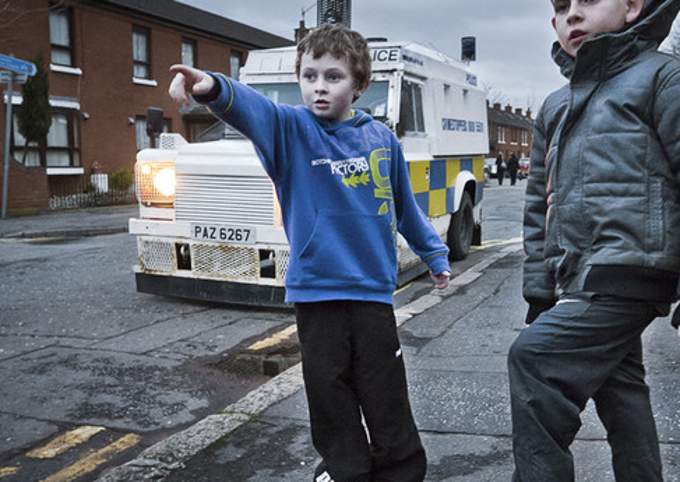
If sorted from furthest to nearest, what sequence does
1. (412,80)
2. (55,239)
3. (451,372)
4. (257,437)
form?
(55,239), (412,80), (451,372), (257,437)

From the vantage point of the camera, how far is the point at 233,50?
35.3m

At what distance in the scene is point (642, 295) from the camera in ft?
6.97

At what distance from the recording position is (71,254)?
1125 centimetres

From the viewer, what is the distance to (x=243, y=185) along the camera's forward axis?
6.80 meters

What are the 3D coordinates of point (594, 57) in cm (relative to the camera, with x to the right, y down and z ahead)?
(71, -51, 228)

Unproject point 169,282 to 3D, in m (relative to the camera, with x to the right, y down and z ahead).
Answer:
(-1.50, 0.38, 7.29)

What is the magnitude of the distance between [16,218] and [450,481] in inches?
661

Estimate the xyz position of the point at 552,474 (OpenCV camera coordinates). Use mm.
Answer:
(582, 638, 2161)

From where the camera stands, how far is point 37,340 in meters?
6.04

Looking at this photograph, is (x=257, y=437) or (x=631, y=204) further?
(x=257, y=437)

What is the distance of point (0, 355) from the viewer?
18.4 ft

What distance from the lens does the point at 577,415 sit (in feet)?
7.32

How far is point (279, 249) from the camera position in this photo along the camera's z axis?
674cm

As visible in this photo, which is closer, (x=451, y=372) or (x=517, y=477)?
(x=517, y=477)

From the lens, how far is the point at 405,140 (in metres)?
8.36

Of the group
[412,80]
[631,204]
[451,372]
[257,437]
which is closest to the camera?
[631,204]

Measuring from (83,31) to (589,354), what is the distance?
27.4 meters

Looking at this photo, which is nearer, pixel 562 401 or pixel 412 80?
pixel 562 401

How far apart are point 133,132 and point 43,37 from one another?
441cm

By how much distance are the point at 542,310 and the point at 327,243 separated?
788 mm

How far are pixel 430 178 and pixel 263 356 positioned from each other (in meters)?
4.06

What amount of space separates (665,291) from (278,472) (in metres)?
1.88
